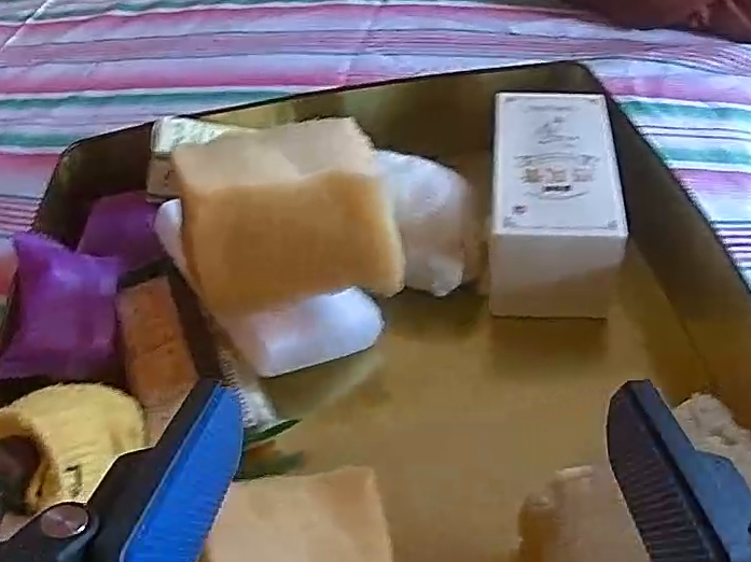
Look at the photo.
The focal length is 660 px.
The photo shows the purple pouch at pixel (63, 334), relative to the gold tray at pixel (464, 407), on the left.
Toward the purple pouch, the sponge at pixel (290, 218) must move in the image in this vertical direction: down.
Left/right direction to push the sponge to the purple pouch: left.
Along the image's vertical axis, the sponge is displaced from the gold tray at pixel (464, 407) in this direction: up.
